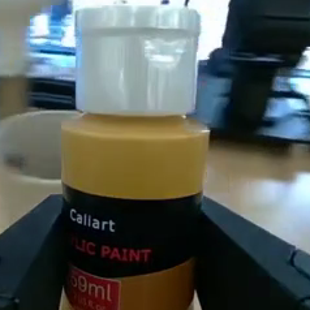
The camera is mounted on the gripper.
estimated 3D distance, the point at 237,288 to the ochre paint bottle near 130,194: 1.0 inches.
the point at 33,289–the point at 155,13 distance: 2.1 inches.
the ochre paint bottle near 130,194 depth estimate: 3.3 inches.
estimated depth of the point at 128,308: 3.5 inches.
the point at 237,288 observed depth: 3.1 inches.
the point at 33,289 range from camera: 2.6 inches.
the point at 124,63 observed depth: 3.2 inches.
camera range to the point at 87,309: 3.5 inches.
